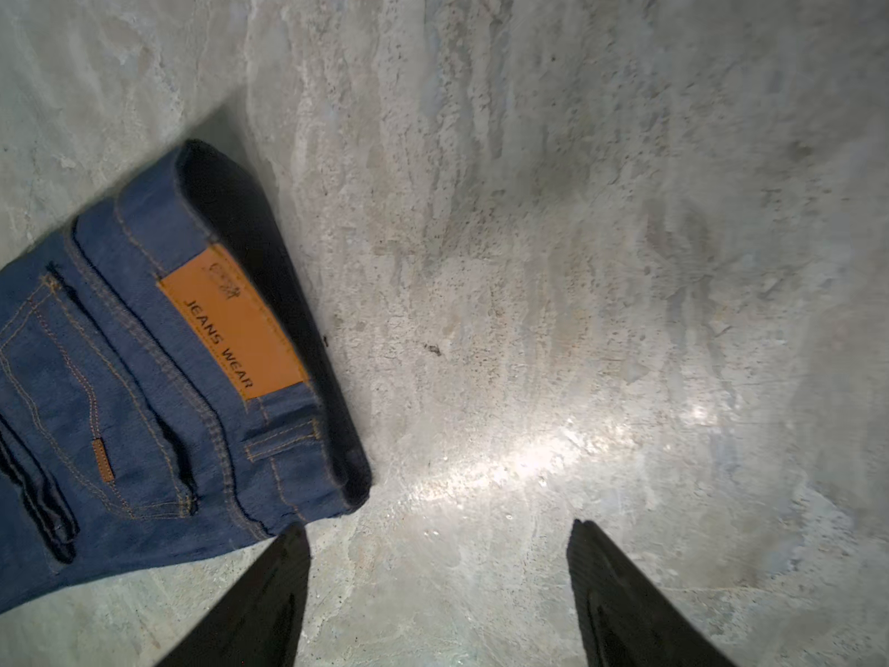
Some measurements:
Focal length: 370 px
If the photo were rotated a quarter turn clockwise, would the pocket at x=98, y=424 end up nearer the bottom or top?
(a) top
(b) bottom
a
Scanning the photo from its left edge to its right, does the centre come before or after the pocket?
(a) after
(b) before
a
